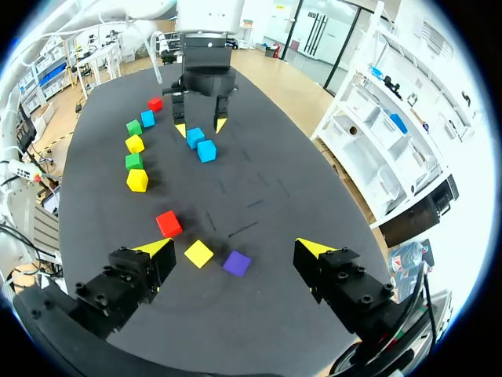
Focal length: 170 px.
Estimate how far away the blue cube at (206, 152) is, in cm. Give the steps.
Actual span ≈ 4.0 cm
Edge pixels: (204, 141), (209, 160)
Span in the image = √((209 - 204)² + (160 - 141)²) = 20 px
Depth = focal length × actual span / span in the image = 170 × 4.0 / 20 = 34.0 cm
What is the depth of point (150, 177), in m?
0.29
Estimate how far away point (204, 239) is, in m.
0.25
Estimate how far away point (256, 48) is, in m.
3.45
